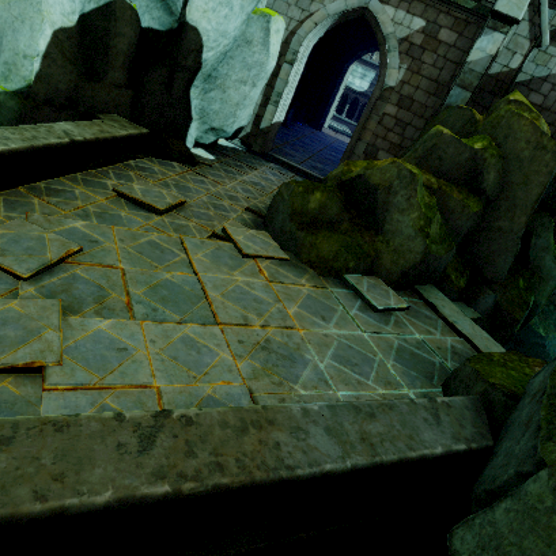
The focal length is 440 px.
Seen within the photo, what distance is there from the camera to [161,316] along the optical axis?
5.51 metres

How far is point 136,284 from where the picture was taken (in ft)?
19.3

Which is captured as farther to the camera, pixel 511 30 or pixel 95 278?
pixel 511 30

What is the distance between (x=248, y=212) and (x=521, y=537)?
8.08 metres

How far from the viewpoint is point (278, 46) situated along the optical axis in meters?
11.7

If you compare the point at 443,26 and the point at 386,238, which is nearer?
the point at 386,238

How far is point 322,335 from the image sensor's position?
6.62 metres

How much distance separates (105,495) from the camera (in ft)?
8.88

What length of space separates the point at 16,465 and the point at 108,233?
461 centimetres

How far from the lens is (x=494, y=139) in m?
11.0

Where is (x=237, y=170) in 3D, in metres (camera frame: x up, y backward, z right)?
(3.11, -12.65, -1.19)

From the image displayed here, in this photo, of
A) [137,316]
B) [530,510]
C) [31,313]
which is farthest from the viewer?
[137,316]

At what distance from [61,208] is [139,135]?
3377mm

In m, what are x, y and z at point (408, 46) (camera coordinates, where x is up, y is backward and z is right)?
(6.76, -12.93, 3.81)

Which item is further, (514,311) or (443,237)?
(514,311)

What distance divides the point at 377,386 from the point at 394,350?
49.2 inches

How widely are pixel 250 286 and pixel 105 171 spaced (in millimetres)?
4302

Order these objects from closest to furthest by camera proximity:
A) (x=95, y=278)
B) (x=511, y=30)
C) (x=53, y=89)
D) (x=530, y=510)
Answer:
(x=530, y=510) → (x=95, y=278) → (x=53, y=89) → (x=511, y=30)

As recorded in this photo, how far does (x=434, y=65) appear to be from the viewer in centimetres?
1295

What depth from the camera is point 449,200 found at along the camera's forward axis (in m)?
10.3

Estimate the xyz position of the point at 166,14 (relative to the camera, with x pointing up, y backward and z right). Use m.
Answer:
(6.09, -10.07, -2.58)

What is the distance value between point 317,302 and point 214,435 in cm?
426

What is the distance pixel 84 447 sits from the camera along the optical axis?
292 cm
